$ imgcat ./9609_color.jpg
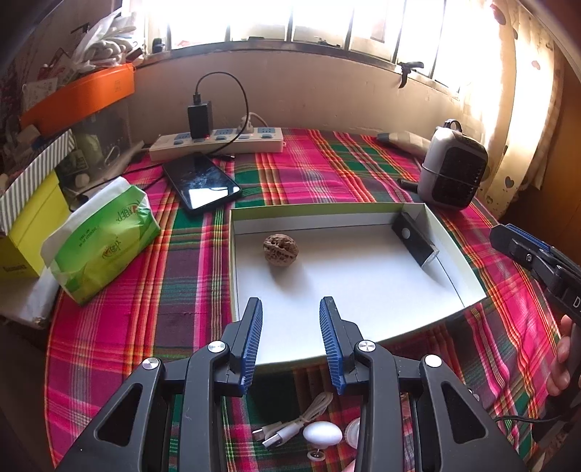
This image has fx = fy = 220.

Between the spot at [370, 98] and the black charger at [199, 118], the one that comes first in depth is the black charger at [199, 118].
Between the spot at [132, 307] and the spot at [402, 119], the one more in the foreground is the spot at [132, 307].
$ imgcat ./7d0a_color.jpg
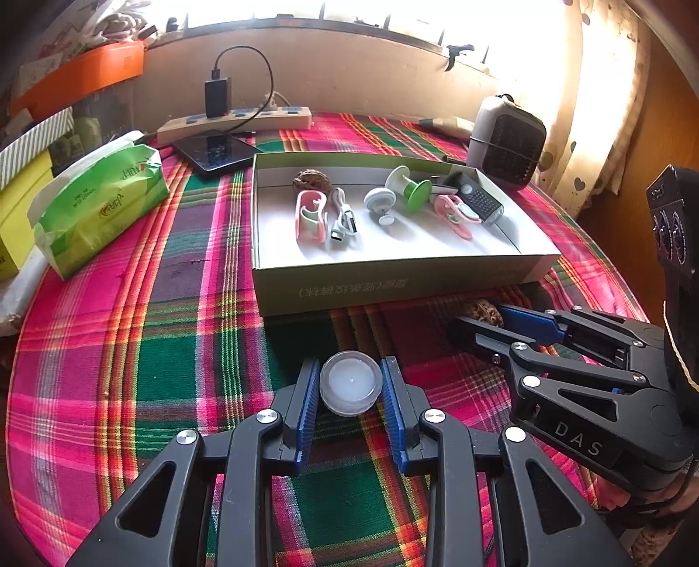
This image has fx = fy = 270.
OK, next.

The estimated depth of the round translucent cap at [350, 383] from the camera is 11.1cm.
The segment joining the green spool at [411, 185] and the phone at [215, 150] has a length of 23.2cm.
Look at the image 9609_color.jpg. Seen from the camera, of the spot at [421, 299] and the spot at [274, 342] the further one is the spot at [421, 299].
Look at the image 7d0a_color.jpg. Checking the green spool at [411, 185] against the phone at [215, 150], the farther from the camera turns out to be the phone.
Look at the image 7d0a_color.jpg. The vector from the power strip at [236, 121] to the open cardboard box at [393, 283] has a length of 36.7cm.
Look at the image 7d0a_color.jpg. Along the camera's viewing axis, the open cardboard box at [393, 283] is 14.6cm out.
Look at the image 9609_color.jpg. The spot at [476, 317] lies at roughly 18.2cm from the camera.
